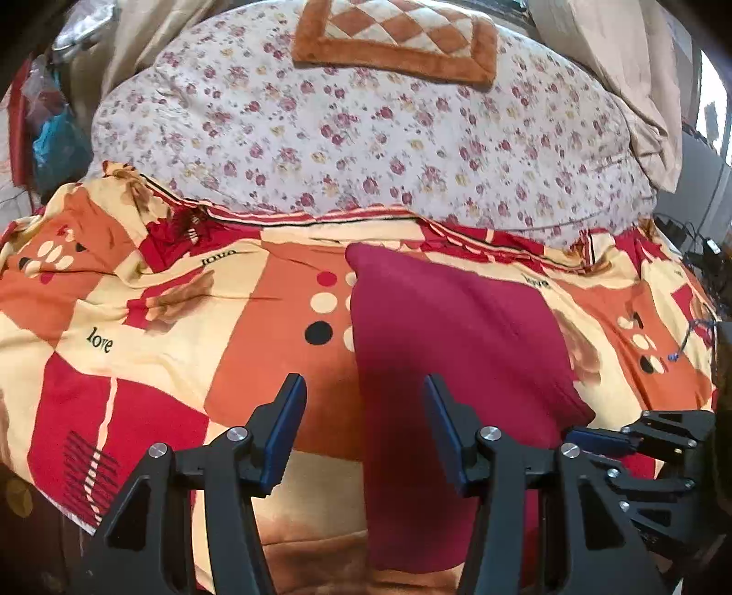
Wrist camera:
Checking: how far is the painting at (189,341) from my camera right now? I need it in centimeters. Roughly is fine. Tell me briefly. There isn't a painting in this view.
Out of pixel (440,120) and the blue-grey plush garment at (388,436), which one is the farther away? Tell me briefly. There isn't a blue-grey plush garment in this view.
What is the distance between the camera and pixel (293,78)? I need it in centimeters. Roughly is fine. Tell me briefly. Depth: 39 centimetres.
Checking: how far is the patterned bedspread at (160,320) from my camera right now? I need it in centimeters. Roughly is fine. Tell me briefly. It's 27 centimetres away.
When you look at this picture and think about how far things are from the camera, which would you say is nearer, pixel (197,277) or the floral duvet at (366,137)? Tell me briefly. Should be pixel (197,277).
